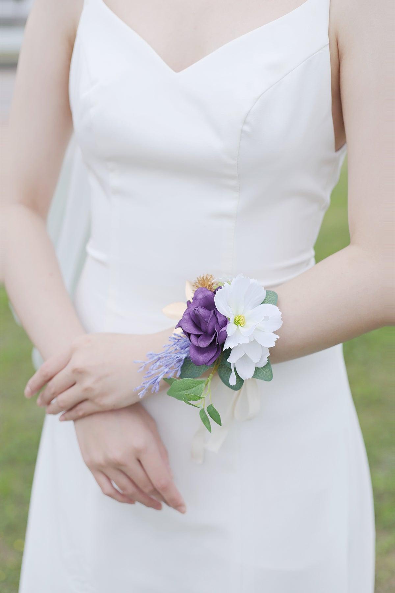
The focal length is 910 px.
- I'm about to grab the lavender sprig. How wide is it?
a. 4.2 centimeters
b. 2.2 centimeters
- a
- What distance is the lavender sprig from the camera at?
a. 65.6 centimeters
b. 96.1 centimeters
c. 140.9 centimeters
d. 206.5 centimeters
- b
